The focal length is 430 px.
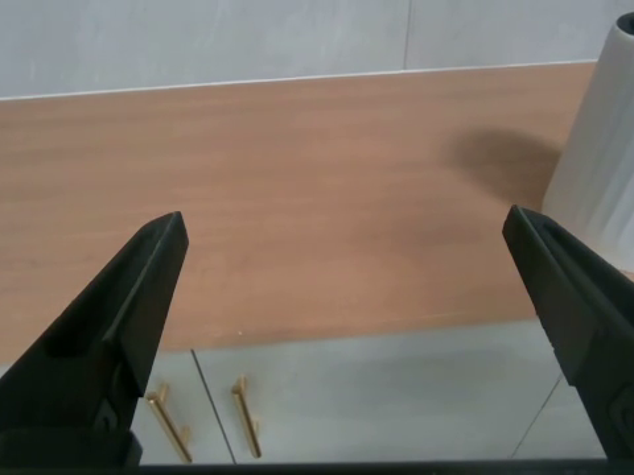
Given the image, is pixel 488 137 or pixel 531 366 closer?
pixel 531 366

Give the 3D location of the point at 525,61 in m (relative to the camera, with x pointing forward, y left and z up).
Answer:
(0.840, -0.406, 0.344)

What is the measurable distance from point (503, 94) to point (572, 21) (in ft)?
0.767

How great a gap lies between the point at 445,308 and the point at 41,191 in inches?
19.43

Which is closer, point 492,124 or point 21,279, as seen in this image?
point 21,279

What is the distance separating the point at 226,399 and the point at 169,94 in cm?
57.0

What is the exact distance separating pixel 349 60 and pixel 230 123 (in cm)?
28.3

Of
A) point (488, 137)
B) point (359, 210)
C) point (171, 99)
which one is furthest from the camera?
point (171, 99)

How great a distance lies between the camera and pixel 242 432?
479mm

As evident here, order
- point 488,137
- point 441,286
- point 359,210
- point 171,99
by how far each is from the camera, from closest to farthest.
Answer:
point 441,286
point 359,210
point 488,137
point 171,99

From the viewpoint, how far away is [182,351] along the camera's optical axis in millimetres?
356

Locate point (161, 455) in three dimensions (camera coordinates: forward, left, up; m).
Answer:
(0.496, 0.182, -0.256)

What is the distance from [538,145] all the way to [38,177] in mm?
668

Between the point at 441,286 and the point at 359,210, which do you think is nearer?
the point at 441,286

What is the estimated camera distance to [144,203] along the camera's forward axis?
501 mm

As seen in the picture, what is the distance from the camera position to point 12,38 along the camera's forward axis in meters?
0.715

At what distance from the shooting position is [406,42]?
2.607 ft

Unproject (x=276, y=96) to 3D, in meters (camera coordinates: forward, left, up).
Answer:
(0.748, 0.070, 0.243)

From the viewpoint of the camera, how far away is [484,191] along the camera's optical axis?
0.502 metres

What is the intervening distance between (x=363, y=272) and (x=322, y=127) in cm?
31.3

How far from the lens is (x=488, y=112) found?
0.678 meters

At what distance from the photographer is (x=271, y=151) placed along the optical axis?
59.3cm

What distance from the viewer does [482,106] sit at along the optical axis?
697 millimetres
